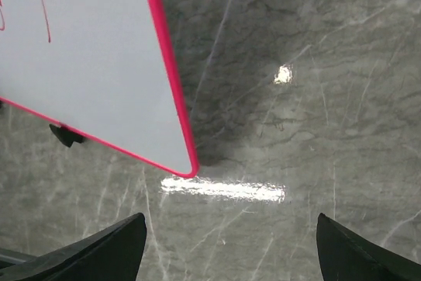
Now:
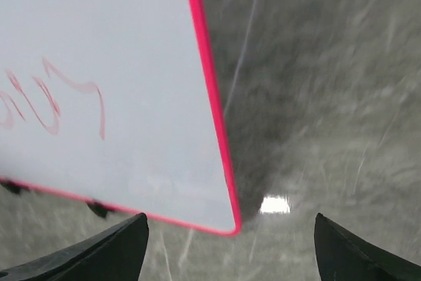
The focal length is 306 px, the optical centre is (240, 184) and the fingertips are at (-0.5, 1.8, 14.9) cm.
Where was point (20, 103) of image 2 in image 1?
out of view
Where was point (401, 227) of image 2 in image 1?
[405, 161]
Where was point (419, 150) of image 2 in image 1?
out of view
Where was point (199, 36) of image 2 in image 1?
out of view
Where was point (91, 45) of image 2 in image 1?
out of view
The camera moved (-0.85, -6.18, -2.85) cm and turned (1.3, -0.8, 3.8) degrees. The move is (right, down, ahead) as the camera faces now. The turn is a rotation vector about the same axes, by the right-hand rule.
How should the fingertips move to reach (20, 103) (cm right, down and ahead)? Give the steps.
Same point in image 1: out of view, so can't triangulate
Depth ≈ 25.8 cm
Right of the camera ≈ -18.8 cm
Down from the camera ≈ -6.9 cm
Offset = (right, down, depth) - fingertips = (-18.8, -6.9, 25.8) - (-0.5, 1.8, 14.9) = (-18.3, -8.7, 10.9) cm
If I closed now, would that point be between the fingertips? no
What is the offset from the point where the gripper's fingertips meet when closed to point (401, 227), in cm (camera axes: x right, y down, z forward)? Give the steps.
Same point in image 1: (405, 161)
Lens distortion: small
Without the rotation = (405, 161) rotated by (-1.3, 0.8, -3.8) degrees = (409, 157)
Shift in y = 157 - 227 = -70 px
Pixels from centre = 157 - 184 = -27 px
Depth = (focal length × move down - pixels from centre × move ahead) / shift = (306 × (-6.18) - (-27) × (-2.85)) / (-70) = (-1891.08 - 76.95) / (-70) = -1968.03 / (-70) = 28.1 cm
Right of the camera = (x - centre x) × depth / focal length = (401 - 240) × 28.1 / 306 = 14.8 cm
Down from the camera = (y - centre y) × depth / focal length = (227 - 184) × 28.1 / 306 = 3.9 cm
Offset = (right, down, depth) - fingertips = (14.8, 3.9, 28.1) - (-0.5, 1.8, 14.9) = (15.3, 2.1, 13.2) cm
If I closed now, would that point be between the fingertips? no
